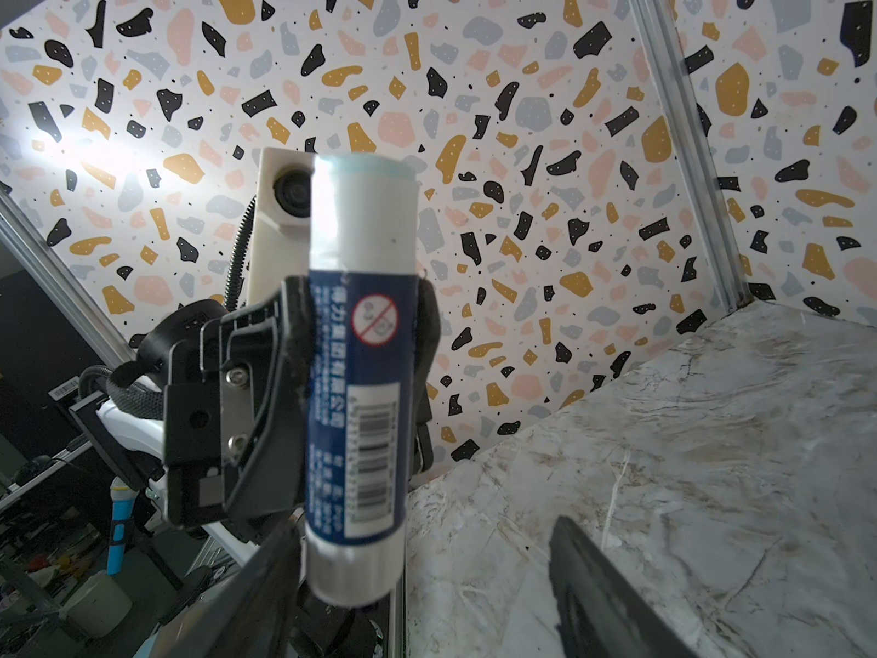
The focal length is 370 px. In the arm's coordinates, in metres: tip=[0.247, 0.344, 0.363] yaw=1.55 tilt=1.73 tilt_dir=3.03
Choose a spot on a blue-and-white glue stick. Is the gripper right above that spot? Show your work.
Blue-and-white glue stick: at (358, 370)
Going straight down, the gripper lands at: (421, 537)
Error right in the image ≈ 0.009 m (measured parallel to the ground, though from here the point appears left of the landing spot)
Error up in the image ≈ -0.007 m (measured parallel to the ground, though from here the point appears above the landing spot)
Image right, in the arm's axes = (cos(yaw), sin(yaw)) = (cos(1.55), sin(1.55)) = (0.021, 1.000)
Image up, in the arm's axes = (-sin(yaw), cos(yaw)) = (-1.000, 0.021)
Move = error right × image right + error up × image up = 0.009 × (0.021, 1.000) + (-0.007) × (-1.000, 0.021) = (0.007, 0.009) m
Goal = tip + move = (0.247, 0.344) + (0.007, 0.009) = (0.254, 0.353) m
Length of the move = √(0.007² + 0.009²) = 0.011 m
Lined up (within 0.02 m)? 0.011 < 0.02, so yes
